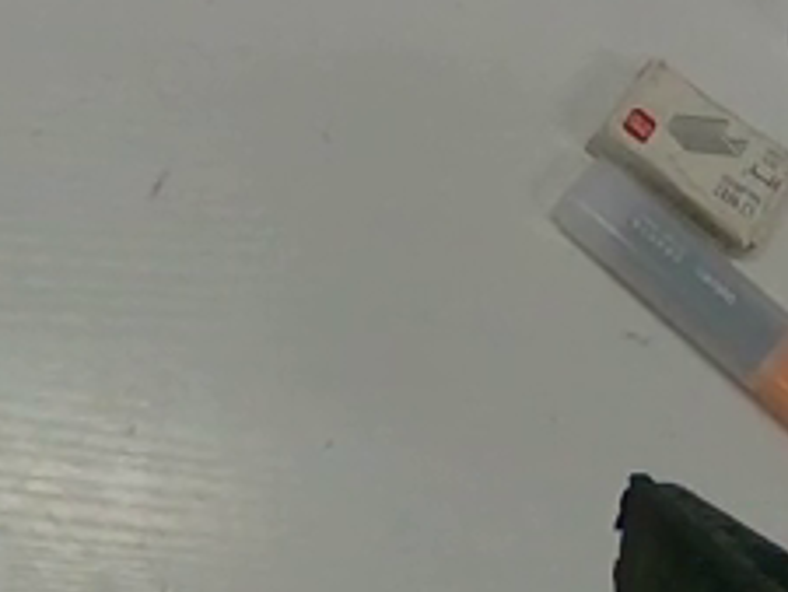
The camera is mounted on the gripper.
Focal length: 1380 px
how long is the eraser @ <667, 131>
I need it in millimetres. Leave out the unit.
55
